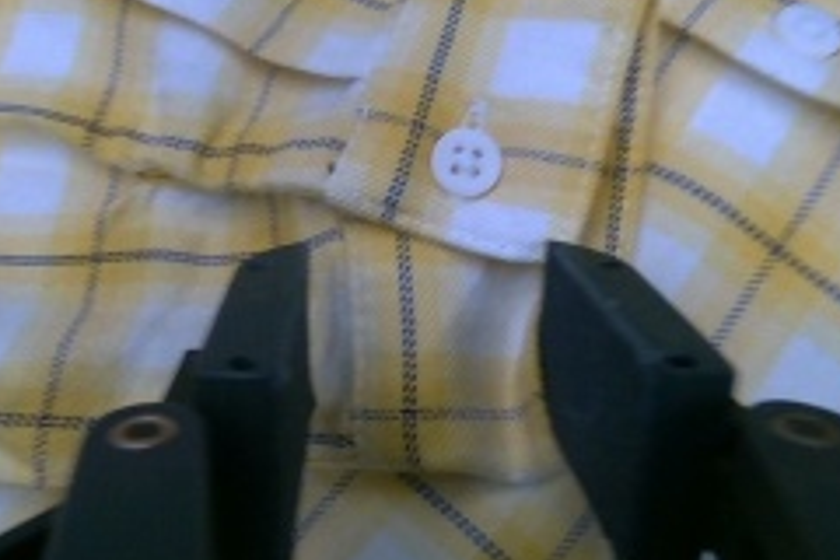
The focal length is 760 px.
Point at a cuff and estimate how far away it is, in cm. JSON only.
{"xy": [498, 131], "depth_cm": 11.4}
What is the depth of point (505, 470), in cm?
10.8
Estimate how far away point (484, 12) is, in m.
0.117
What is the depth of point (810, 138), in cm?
11.7
